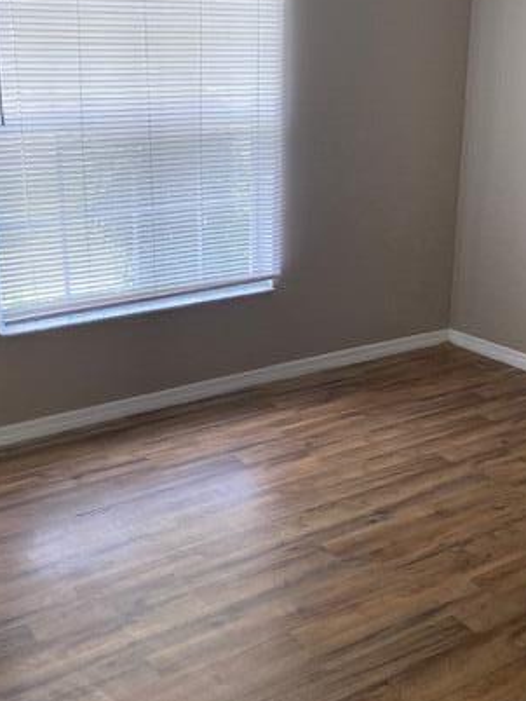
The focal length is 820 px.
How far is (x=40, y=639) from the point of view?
214cm

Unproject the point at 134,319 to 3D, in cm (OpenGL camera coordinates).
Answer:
(-53, 13, -339)

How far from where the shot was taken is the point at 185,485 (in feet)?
9.60

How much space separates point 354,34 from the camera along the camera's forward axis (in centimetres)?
361

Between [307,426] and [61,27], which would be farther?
[307,426]

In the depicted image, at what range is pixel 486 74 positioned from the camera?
3.93 m

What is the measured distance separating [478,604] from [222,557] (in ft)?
2.41

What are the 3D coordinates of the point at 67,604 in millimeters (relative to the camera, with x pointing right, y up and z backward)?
(-541, -696, -2281)

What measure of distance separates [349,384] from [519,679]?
192 cm

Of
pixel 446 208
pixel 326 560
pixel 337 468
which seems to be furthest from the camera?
pixel 446 208

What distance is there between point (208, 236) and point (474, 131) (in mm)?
1520

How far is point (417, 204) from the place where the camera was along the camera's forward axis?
4.07 m

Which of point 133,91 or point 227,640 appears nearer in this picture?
point 227,640

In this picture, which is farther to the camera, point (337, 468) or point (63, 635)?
point (337, 468)

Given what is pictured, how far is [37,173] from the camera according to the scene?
9.80ft

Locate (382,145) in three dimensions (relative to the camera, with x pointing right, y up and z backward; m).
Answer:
(0.56, 0.96, -3.85)

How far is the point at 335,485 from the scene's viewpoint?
9.64ft

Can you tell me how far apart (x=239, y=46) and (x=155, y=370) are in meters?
1.39

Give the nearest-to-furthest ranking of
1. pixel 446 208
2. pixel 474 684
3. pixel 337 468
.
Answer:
pixel 474 684
pixel 337 468
pixel 446 208

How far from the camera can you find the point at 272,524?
269 centimetres

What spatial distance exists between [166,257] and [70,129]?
659 millimetres

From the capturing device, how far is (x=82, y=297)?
10.6 ft

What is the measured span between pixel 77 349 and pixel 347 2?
74.5 inches
